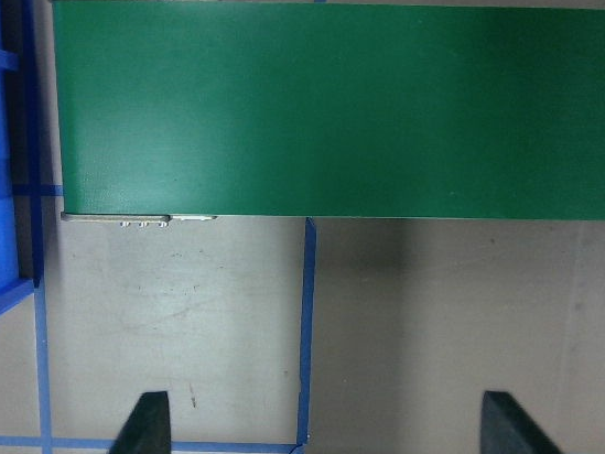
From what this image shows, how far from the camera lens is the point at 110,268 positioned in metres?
0.451

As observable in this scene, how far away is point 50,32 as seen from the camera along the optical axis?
41.3 centimetres

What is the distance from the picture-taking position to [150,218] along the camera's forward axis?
37.4 centimetres

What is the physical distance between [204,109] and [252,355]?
23.0 cm

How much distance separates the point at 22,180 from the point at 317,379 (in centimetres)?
31.6

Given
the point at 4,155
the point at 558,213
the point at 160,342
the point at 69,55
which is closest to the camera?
the point at 69,55

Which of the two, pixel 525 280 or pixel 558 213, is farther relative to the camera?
pixel 525 280

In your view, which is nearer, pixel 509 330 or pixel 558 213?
pixel 558 213

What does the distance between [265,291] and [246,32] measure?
0.724 ft

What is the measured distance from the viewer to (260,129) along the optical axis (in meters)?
0.367

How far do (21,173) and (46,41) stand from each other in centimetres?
11.3

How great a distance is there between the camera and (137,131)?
1.194 ft

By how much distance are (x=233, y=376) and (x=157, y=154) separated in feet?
0.727

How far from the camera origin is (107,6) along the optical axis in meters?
0.348

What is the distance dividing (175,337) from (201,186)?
0.542ft

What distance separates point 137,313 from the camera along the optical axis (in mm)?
459

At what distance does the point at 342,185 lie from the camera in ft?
1.231

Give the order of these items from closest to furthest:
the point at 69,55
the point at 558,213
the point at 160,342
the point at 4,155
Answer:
the point at 69,55 → the point at 558,213 → the point at 4,155 → the point at 160,342

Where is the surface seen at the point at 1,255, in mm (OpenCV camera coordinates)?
(-247, 23, 414)

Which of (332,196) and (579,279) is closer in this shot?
(332,196)

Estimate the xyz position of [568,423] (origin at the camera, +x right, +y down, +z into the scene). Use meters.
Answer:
(0.252, 0.186, 0.492)

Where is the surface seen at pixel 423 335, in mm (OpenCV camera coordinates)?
(111, 99, 472)

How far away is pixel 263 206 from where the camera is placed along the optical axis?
375 mm
